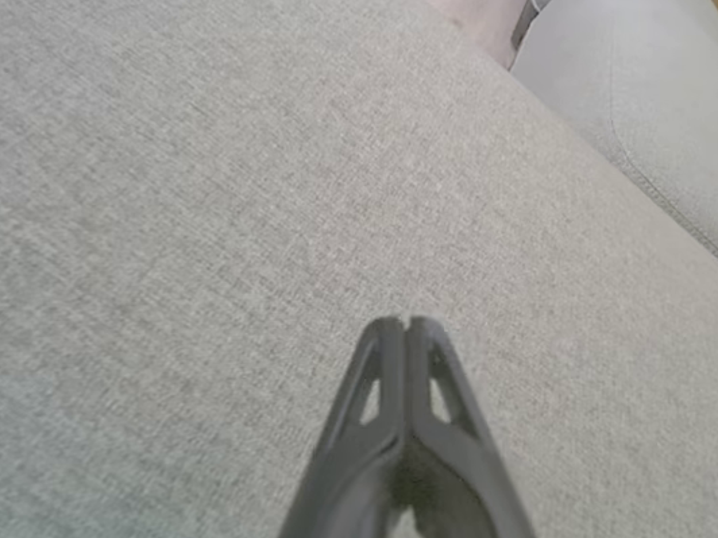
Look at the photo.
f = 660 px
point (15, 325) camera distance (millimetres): 134
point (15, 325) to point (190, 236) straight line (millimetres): 47
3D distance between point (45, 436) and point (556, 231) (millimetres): 216
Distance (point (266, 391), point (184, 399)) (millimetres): 20
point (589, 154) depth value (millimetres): 388
